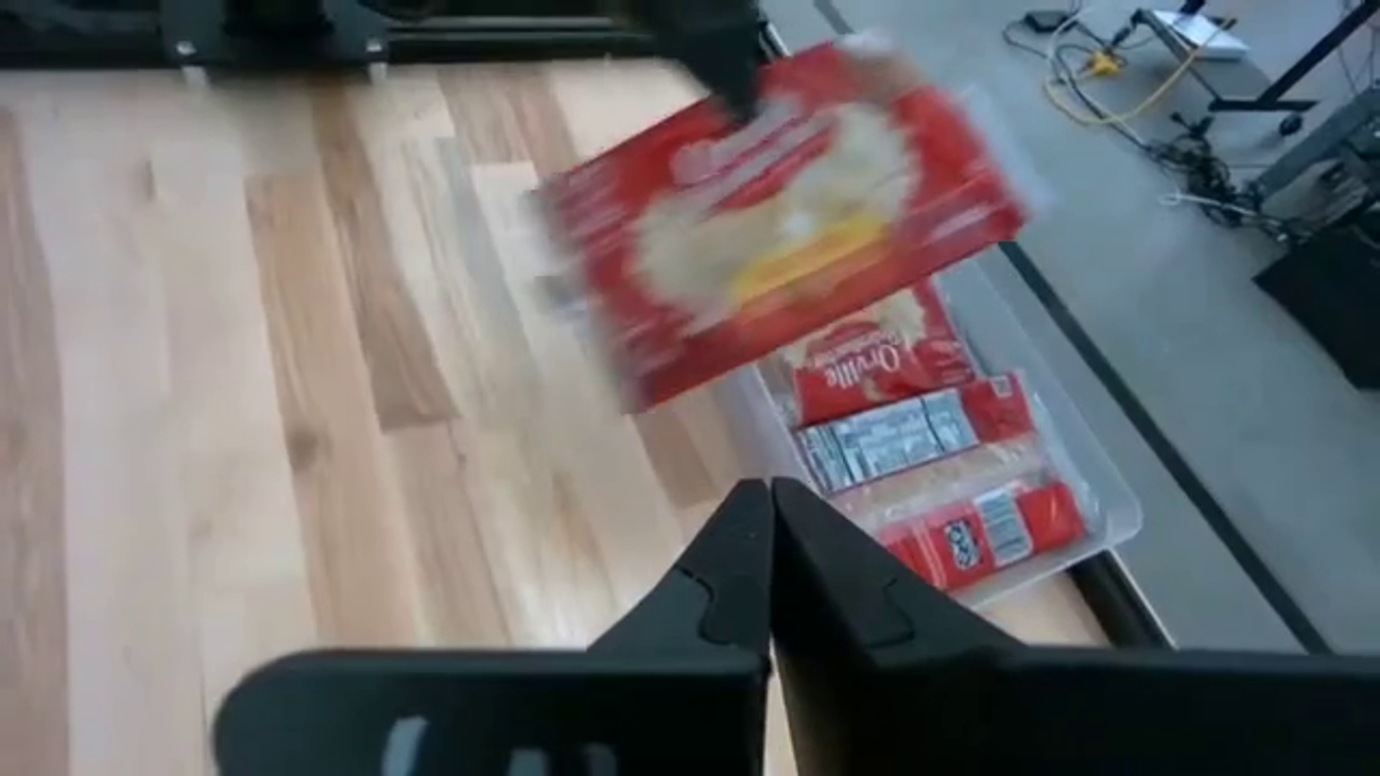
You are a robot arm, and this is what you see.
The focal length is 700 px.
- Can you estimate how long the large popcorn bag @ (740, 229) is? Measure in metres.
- Roughly 0.167 metres
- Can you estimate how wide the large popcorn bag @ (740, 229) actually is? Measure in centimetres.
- Roughly 8.9 centimetres
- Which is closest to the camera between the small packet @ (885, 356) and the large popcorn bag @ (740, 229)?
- The large popcorn bag
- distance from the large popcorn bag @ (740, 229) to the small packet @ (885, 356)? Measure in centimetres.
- Roughly 17.4 centimetres
